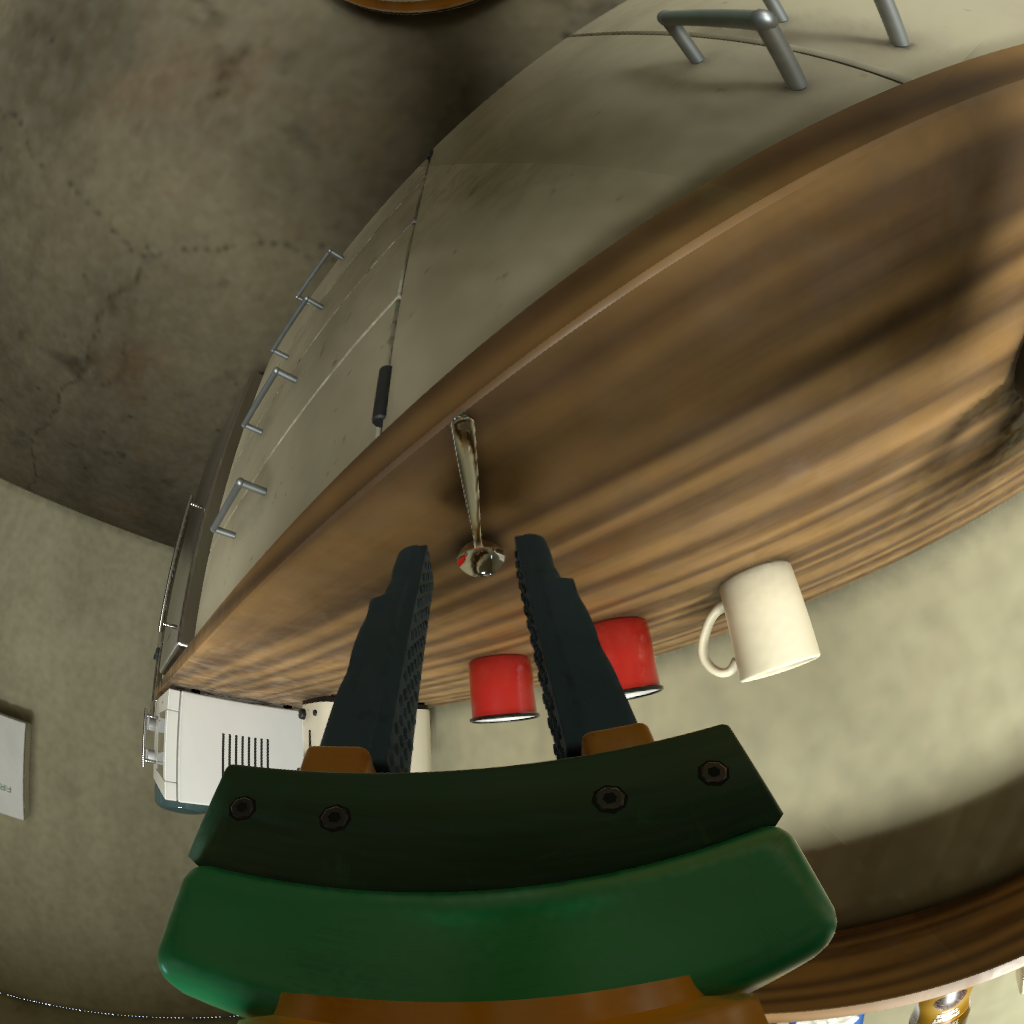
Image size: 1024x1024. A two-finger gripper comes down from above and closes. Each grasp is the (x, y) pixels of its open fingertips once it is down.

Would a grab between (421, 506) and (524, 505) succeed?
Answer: Yes

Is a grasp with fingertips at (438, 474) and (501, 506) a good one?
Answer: No

